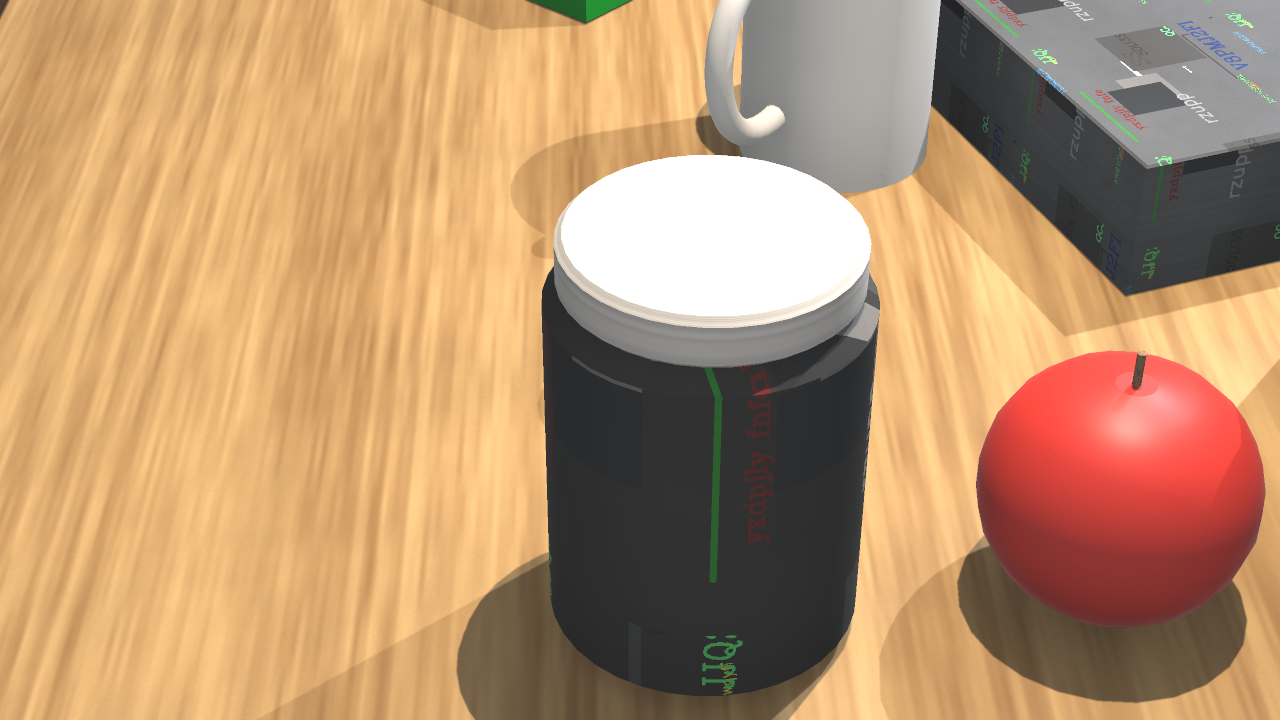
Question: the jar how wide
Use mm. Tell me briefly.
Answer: Somewhere near 83 mm.

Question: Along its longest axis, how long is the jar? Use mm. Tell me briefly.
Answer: Roughly 143 mm.

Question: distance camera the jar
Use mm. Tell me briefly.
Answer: 507 mm, roughly.

